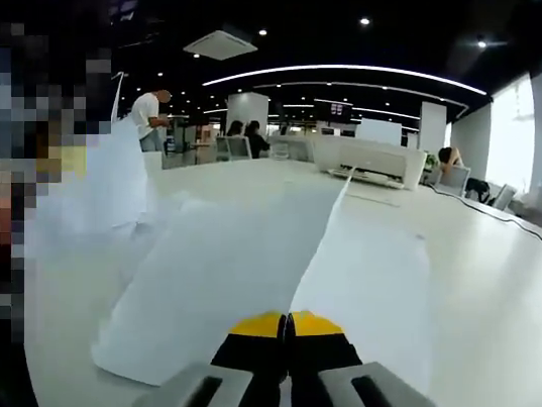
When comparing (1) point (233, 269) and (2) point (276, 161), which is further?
(2) point (276, 161)

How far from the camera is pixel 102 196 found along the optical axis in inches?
8.27

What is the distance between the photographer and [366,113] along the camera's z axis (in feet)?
16.575

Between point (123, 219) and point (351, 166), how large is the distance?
73.7 cm

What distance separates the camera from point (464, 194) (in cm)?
176.0

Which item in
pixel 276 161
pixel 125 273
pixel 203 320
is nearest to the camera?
pixel 203 320

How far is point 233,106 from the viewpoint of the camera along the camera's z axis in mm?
5214

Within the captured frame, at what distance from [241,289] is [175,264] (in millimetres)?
70

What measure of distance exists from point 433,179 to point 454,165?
1.155 ft

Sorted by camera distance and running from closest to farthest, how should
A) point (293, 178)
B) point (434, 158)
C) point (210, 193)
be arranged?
point (210, 193), point (293, 178), point (434, 158)

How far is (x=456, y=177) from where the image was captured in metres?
1.745

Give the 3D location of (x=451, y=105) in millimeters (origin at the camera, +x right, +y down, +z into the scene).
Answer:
(4468, -2618, 3482)

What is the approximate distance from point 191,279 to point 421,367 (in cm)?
17.5

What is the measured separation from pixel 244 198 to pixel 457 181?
2.608 meters

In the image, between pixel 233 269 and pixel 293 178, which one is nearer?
pixel 233 269

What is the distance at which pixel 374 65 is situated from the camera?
9.814 ft

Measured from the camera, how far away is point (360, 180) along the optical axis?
0.687 meters

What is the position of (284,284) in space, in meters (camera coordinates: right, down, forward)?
(0.010, 0.063, 0.158)

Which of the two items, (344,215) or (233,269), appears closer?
(233,269)

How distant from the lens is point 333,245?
22.9 cm

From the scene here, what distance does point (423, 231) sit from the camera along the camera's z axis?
0.908ft

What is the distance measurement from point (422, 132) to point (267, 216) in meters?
5.598

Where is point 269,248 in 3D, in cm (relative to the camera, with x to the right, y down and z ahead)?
(-0.1, 4.7, 21.5)
